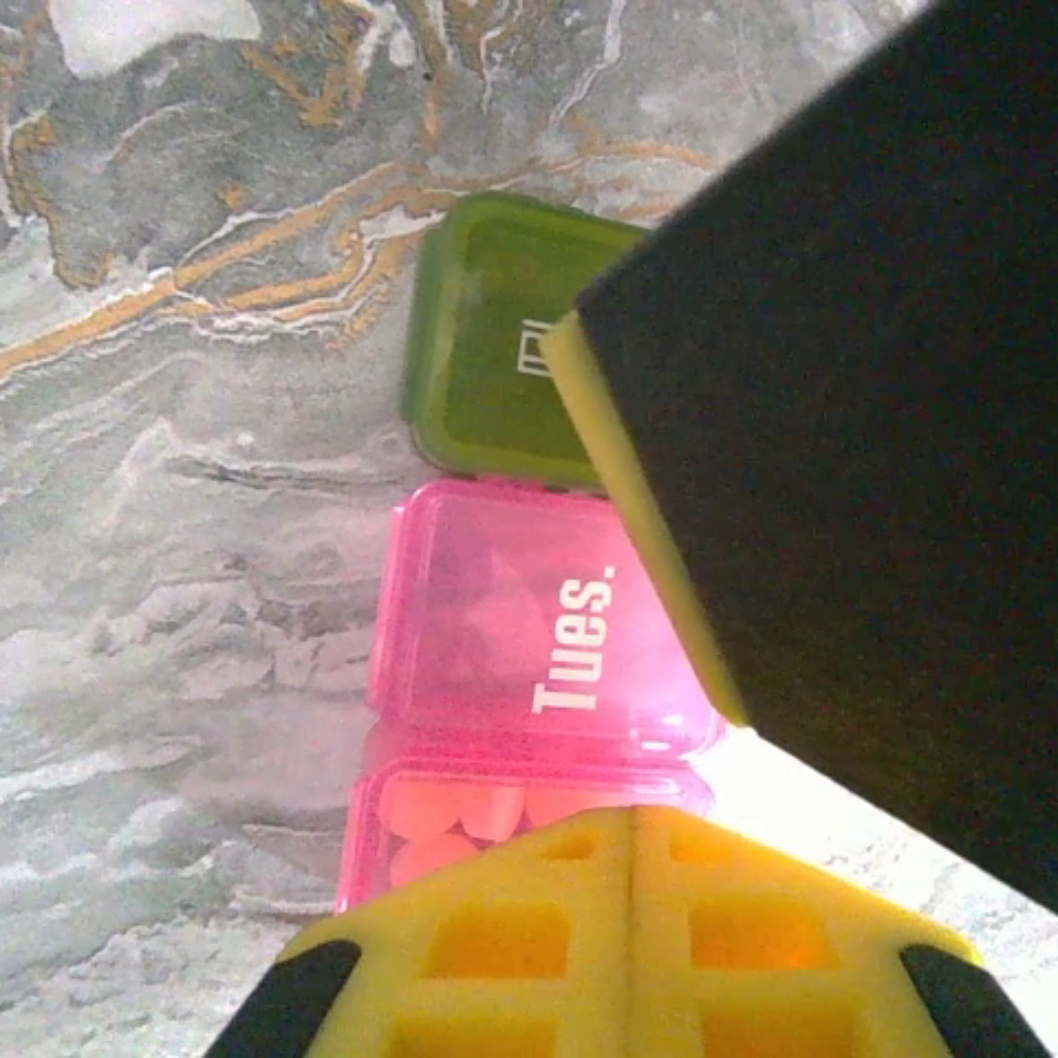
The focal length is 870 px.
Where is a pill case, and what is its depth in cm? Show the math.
Position in the image: (505, 263)
Endpoints: (491, 472), (538, 203)
Span in the image = sqrt((538 - 491)^2 + (472 - 203)^2) = 273 px
True span ≈ 2.9 cm
Distance = focal length * true span / span in the image = 870 * 2.9 / 273 = 9.2 cm
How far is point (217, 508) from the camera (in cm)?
10.2
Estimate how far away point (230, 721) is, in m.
0.104
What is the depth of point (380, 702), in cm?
9.3
